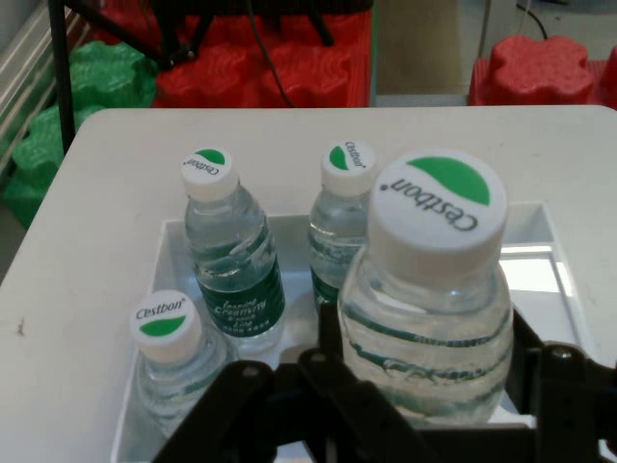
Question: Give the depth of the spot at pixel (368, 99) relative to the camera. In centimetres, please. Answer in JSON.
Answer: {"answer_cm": 86.4}

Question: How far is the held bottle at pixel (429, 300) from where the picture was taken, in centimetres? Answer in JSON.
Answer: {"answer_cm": 14.6}

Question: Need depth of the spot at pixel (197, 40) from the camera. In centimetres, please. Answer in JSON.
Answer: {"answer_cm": 87.0}

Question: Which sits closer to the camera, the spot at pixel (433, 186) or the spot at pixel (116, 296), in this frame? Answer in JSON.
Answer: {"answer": "spot at pixel (433, 186)"}

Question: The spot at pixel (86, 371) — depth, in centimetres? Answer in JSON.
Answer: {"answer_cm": 48.3}

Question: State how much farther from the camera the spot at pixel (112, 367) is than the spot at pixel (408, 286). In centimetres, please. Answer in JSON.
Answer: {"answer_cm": 33.8}

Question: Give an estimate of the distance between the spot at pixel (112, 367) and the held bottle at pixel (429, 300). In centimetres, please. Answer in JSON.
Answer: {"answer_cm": 40.0}

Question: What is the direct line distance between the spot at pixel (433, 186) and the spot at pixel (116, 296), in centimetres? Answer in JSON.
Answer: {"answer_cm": 44.3}

